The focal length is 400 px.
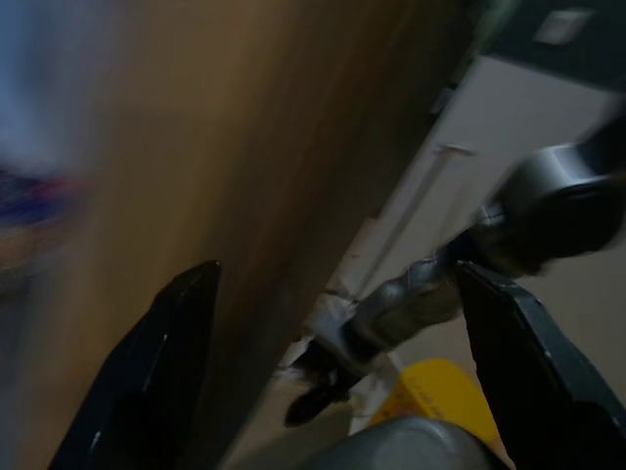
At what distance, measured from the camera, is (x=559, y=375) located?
0.222 feet

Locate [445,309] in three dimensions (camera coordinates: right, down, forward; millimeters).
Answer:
(117, 71, 354)

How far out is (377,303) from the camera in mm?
393

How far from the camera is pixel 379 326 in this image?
393mm

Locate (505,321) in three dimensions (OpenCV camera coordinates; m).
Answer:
(0.040, 0.019, 0.083)

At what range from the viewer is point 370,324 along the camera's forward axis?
1.308 ft

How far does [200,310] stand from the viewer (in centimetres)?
9.2

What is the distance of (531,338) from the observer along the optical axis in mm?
75

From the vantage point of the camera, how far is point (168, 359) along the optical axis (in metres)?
0.075

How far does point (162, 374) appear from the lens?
72 millimetres

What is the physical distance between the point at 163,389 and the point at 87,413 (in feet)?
0.041

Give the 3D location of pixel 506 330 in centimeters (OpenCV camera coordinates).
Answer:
(4.0, 2.1, 8.3)

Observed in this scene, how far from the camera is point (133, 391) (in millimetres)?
65
